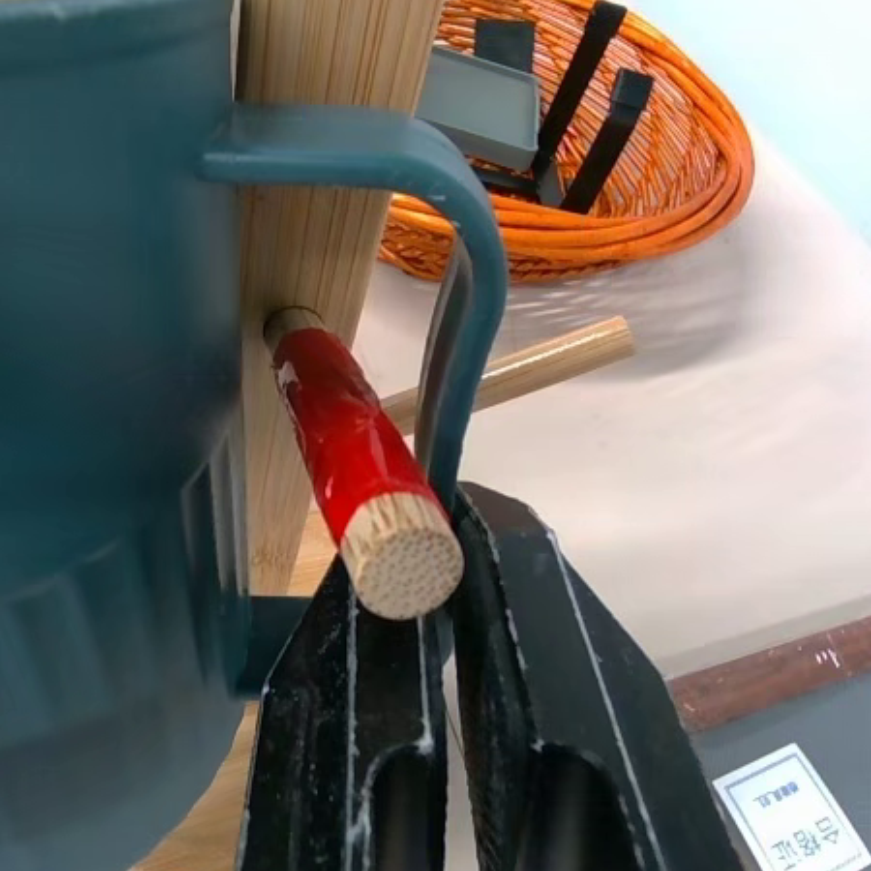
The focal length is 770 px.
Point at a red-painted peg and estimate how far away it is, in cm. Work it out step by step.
Pixel: (353, 467)
Opposite edges: (310, 481), (404, 440)
Apparent size = √((404 − 310)² + (481 − 440)²) = 103 px
True size ≈ 1.0 cm
Distance = focal length × true size / apparent size = 770 × 1.0 / 103 = 7.5 cm
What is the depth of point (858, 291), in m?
0.44
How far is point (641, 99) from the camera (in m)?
0.32
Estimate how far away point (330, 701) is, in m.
0.06
